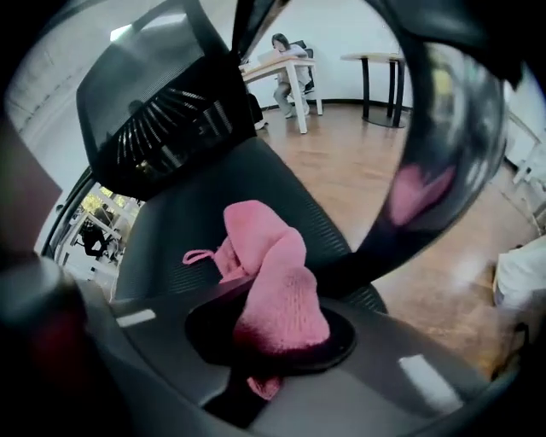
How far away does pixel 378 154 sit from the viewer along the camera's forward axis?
750 millimetres

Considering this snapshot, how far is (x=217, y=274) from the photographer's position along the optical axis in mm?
129

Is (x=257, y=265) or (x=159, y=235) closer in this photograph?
(x=257, y=265)

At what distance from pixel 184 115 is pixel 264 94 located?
10.181ft

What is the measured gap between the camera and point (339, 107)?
1.550 metres

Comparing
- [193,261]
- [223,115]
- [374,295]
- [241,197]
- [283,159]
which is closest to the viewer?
[374,295]

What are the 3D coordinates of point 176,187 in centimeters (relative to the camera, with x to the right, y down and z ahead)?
(-25.3, -7.0, 28.3)

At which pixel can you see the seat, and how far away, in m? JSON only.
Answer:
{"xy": [205, 222], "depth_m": 0.181}

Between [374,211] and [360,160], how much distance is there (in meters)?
0.443

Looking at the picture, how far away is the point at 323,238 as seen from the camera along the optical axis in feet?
0.410

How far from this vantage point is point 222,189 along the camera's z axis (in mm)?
215

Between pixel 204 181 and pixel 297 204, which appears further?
pixel 204 181

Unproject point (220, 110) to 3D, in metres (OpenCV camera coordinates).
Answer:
(-0.117, -0.228, 0.226)

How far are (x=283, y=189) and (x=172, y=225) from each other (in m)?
0.208

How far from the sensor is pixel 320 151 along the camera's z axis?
94.0cm

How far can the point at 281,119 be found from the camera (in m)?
1.720

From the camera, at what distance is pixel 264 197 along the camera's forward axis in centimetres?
17.7

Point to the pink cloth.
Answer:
[272,282]

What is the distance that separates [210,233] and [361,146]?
118.9 cm
